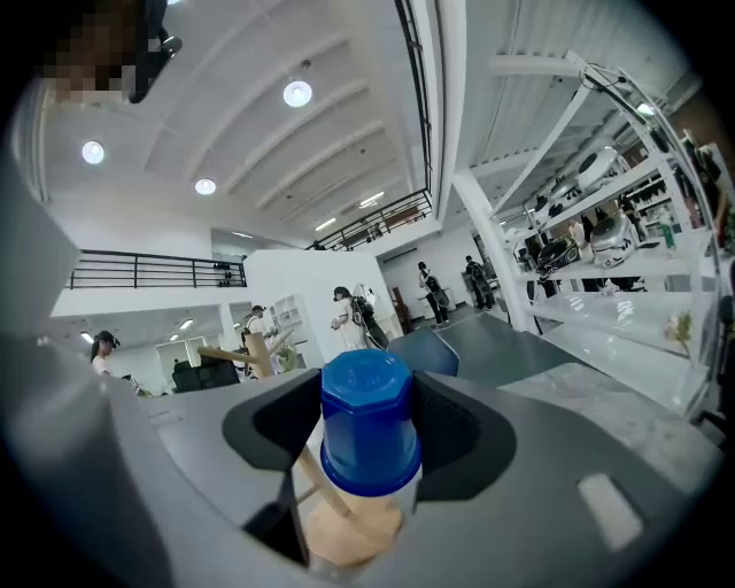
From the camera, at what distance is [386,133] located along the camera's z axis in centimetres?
466.2

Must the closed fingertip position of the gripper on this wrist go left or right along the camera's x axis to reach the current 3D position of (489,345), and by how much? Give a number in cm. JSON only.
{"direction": "right", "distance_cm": 166.6}

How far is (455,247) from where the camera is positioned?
5.03 meters

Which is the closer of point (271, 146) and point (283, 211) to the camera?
point (271, 146)

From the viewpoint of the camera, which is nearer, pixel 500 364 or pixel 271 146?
pixel 500 364

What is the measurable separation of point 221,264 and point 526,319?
7.36 meters

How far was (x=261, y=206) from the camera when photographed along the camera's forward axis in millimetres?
5903

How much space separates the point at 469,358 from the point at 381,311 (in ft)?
5.82

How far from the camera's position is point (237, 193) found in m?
4.91

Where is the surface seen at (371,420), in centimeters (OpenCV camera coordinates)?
(0.1, 6.6, 7.3)

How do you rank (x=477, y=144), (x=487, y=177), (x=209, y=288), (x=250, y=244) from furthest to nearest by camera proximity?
1. (x=250, y=244)
2. (x=209, y=288)
3. (x=487, y=177)
4. (x=477, y=144)

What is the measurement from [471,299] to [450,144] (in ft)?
14.61

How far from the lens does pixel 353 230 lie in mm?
5400

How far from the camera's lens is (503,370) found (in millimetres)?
1369

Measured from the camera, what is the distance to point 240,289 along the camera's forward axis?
4516 millimetres

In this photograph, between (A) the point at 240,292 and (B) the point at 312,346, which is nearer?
(B) the point at 312,346

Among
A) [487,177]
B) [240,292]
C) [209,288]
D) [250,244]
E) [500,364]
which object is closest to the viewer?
[500,364]

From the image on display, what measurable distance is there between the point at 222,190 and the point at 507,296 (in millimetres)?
8127

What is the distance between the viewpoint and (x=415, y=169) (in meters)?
5.47

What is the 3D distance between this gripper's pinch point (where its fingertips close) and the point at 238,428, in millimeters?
75

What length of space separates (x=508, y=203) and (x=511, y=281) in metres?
0.95

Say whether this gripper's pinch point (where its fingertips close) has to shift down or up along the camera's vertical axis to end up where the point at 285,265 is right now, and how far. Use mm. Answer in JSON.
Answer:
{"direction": "up", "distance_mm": 580}

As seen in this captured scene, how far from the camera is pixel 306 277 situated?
3984 mm

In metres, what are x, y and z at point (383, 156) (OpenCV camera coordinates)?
(0.544, -4.900, 5.665)

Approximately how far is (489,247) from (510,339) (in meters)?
1.25

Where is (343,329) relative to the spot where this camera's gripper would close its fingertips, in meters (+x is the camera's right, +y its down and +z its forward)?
(-0.377, 0.611, 2.546)

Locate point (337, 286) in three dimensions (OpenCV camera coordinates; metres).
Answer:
(-0.692, -0.001, 3.772)
